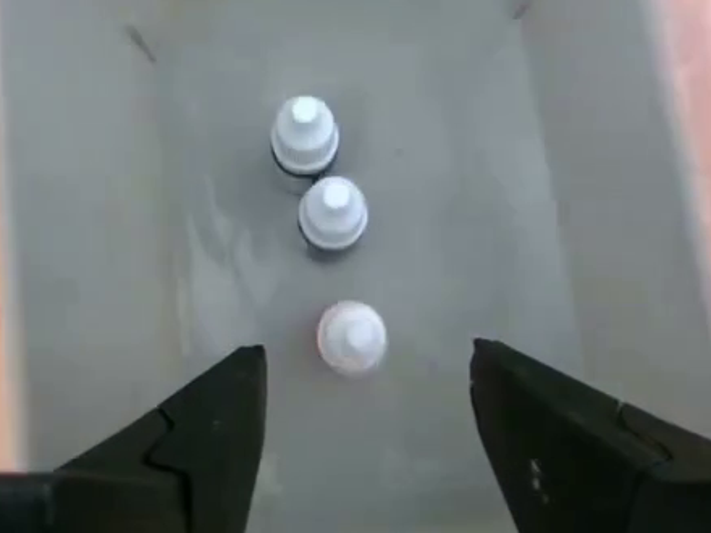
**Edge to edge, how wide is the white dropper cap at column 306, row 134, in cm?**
1.7

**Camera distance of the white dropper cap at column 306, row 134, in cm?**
12.6

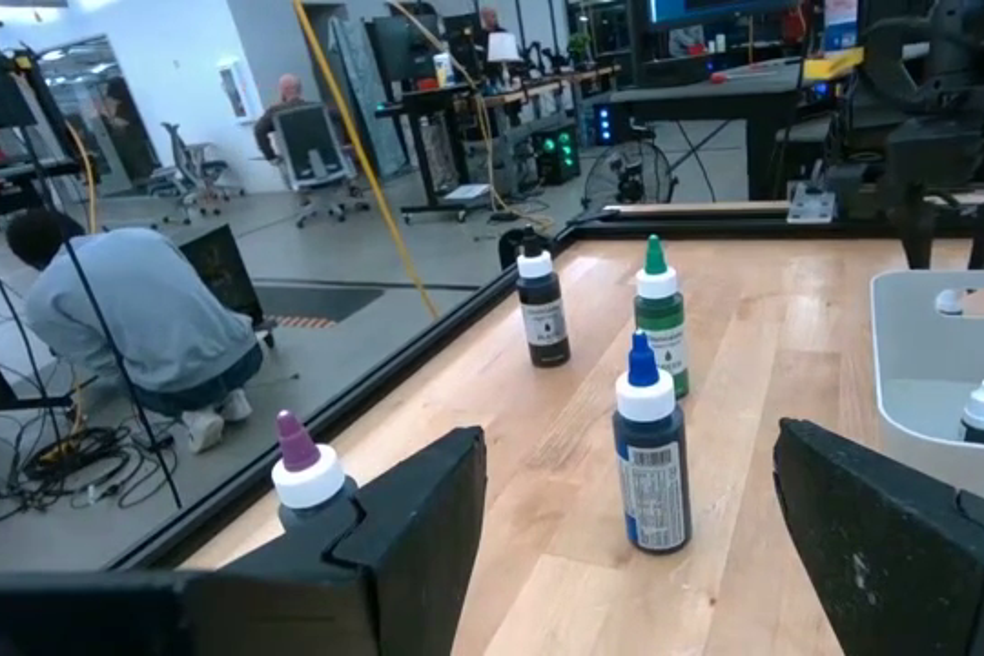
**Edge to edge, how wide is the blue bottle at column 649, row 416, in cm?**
3.2

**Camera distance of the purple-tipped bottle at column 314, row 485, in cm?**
25.1

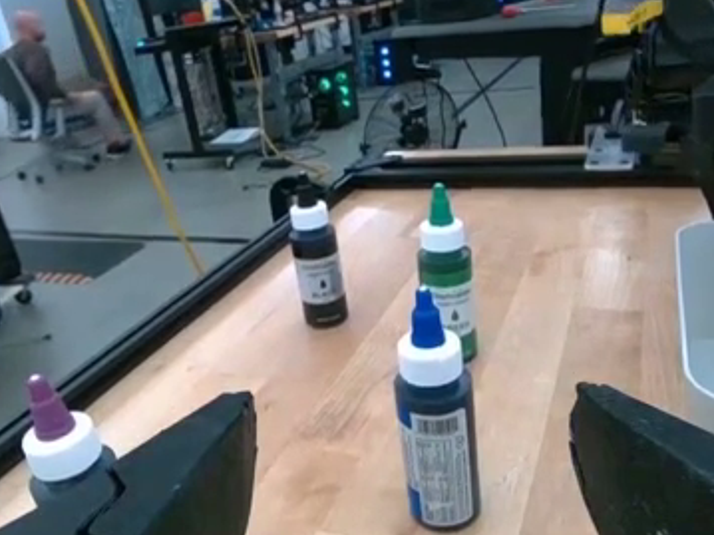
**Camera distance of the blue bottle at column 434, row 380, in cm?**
27.3

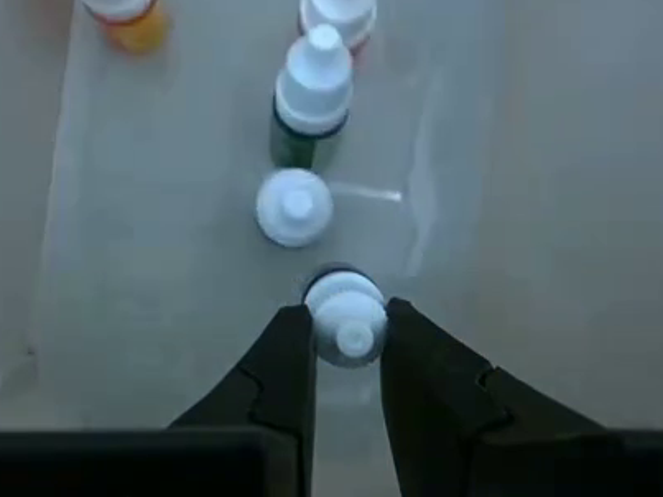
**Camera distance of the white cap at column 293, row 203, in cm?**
12.5

